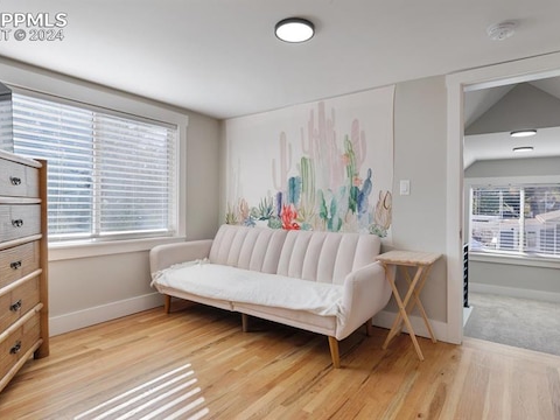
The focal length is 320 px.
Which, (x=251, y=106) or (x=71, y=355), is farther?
(x=251, y=106)

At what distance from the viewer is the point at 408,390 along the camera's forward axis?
1906 millimetres

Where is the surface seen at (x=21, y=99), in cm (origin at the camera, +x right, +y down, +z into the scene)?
(-202, -87, 264)

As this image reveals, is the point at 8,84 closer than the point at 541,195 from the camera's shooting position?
Yes

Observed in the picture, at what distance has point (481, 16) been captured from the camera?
70.4 inches

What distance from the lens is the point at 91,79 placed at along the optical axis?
9.62 ft

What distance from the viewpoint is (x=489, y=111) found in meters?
3.68

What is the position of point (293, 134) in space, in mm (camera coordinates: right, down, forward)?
(153, -814, 3501)

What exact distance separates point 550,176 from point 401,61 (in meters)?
3.81

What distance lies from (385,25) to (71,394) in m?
2.83

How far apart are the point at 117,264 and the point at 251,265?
1290 mm

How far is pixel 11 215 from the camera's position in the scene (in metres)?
1.86

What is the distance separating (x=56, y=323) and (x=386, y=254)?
9.13 feet

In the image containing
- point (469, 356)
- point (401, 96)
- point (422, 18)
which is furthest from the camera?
point (401, 96)

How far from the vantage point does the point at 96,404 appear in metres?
1.83

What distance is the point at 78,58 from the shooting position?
248 centimetres

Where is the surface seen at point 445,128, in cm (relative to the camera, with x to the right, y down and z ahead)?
(136, -66, 259)

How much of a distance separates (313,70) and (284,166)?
1178 mm

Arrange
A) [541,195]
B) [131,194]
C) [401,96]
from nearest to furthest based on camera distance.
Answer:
1. [401,96]
2. [131,194]
3. [541,195]

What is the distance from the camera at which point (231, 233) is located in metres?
3.68

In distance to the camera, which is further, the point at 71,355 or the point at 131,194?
the point at 131,194

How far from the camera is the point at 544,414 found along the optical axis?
1662 millimetres

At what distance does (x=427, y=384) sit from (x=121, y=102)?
3.47 m
